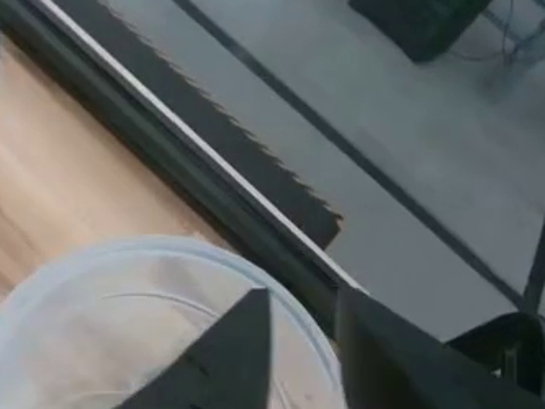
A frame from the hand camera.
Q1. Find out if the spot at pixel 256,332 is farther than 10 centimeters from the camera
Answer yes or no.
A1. no

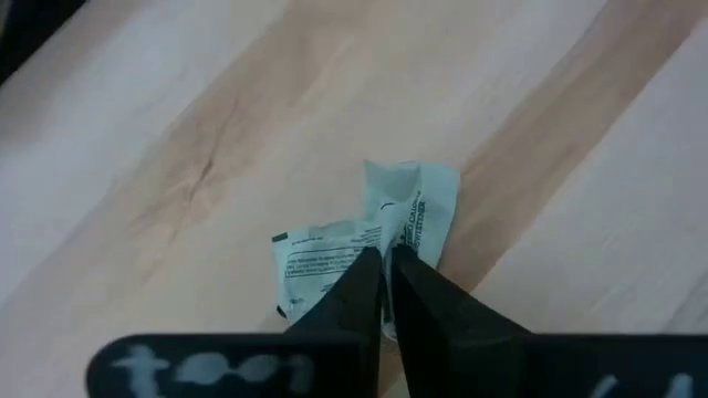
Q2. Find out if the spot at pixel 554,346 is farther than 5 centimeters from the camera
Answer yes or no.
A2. no

